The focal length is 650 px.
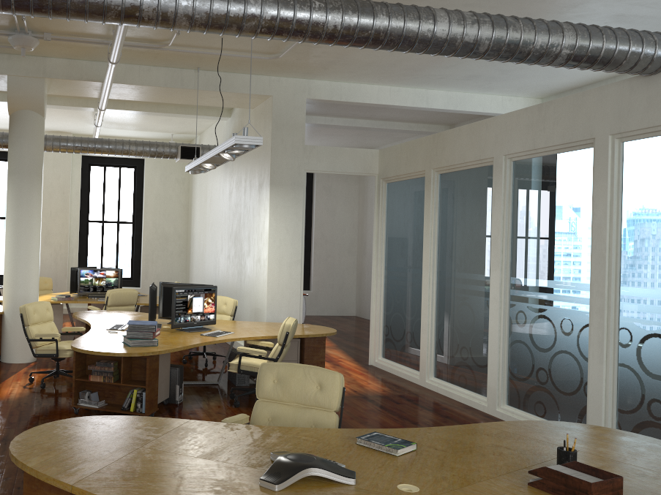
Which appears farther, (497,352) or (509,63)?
(509,63)

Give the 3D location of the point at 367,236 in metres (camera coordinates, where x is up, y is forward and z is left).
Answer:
(0.29, 17.60, -0.91)

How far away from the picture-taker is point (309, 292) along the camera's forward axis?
57.8ft

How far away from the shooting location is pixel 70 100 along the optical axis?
11213 millimetres

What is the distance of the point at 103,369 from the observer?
6.39 metres

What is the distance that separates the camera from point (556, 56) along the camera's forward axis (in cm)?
557

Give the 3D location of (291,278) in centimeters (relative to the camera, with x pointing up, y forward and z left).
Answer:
(-47, 1009, 60)

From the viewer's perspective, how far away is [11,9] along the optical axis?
4002 mm

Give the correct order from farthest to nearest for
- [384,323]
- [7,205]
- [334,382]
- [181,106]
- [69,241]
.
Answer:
[69,241], [181,106], [384,323], [7,205], [334,382]

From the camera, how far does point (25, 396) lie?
6.99m

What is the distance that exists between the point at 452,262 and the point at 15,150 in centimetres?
627

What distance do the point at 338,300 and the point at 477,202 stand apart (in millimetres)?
9869

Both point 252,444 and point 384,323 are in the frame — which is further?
point 384,323

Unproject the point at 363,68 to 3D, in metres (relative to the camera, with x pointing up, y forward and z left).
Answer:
(2.58, 9.59, -0.45)

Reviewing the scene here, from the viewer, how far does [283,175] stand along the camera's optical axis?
10015mm

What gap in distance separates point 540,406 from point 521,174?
247 centimetres

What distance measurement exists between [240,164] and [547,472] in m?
9.05

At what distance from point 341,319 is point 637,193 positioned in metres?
11.2

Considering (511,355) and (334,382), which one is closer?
(334,382)

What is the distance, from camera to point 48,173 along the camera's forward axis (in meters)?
14.7

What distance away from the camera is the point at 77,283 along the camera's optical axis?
37.9 ft

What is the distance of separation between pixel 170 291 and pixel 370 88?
182 inches

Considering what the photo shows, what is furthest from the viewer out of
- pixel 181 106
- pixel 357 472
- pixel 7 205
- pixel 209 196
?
pixel 209 196
